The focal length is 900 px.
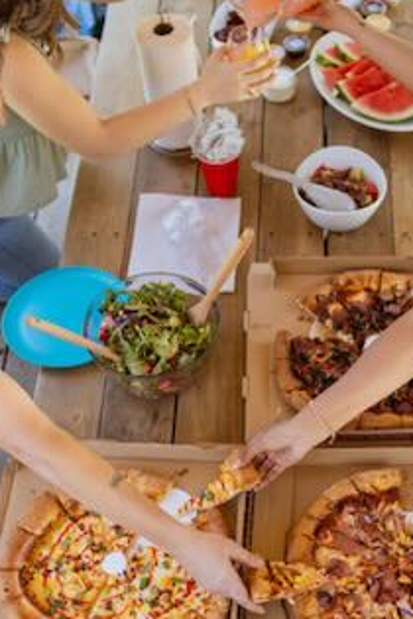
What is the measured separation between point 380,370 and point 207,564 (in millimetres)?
535

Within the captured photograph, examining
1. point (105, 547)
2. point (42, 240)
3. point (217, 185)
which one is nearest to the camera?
point (105, 547)

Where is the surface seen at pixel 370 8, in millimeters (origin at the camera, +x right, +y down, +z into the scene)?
(516, -930, 2923)

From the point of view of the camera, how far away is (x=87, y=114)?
227 cm

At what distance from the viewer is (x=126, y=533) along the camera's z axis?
1.82 metres

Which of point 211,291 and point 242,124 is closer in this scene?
point 211,291

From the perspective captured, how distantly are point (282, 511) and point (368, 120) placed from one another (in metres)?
1.21

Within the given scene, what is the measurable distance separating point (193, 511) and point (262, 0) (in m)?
1.39

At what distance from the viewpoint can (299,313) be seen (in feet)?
6.84

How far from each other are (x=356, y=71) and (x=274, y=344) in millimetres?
1008

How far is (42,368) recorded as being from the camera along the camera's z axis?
213 centimetres

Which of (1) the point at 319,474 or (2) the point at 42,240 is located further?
(2) the point at 42,240

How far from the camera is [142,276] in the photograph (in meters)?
2.07

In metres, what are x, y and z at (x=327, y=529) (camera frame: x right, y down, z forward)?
(0.24, 0.44, 1.76)

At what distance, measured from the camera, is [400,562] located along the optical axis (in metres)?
1.72

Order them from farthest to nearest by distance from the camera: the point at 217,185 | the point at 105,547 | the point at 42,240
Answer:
the point at 42,240 > the point at 217,185 > the point at 105,547

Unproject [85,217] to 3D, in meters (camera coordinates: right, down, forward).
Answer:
(-0.32, -0.24, 2.44)

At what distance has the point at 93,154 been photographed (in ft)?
7.70

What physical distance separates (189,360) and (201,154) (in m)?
0.66

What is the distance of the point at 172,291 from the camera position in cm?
199

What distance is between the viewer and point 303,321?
6.80ft

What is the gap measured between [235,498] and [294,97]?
4.38ft

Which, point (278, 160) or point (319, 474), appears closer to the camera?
point (319, 474)
